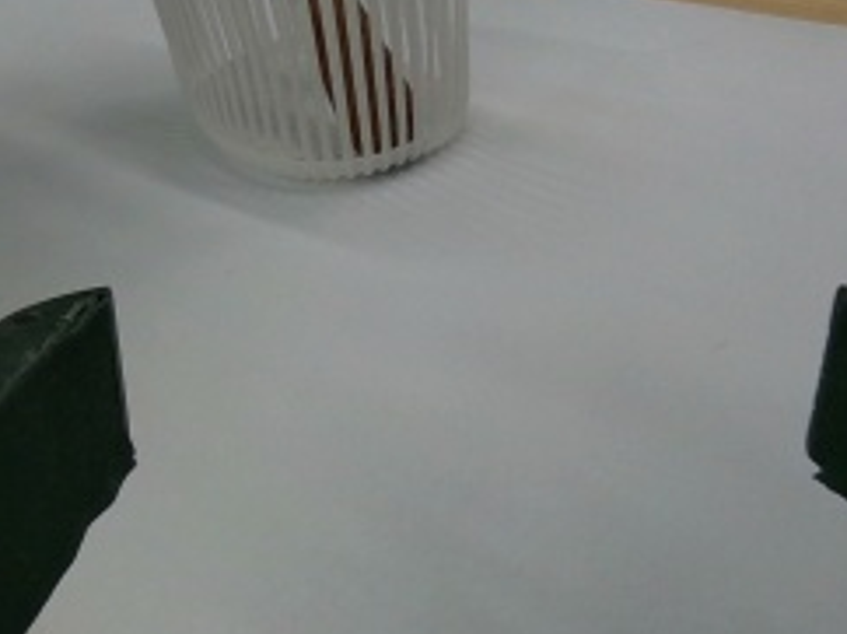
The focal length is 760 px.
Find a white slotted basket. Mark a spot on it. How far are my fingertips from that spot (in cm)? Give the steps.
Where the fingertips would meet: at (460, 313), depth ≈ 11.2 cm
White slotted basket: at (306, 29), depth ≈ 24.6 cm
Forward = object depth − fingertip depth = 24.6 − 11.2 = 13.4 cm
Right of the fingertips ≈ -3.9 cm
Down from the fingertips ≈ -8.4 cm
Total distance = √(forward² + right² + down²) = √(13.4² + (-3.9)² + (-8.4)²) = 16.3 cm
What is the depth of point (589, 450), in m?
0.19
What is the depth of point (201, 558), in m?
0.17
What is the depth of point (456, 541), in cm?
17.2
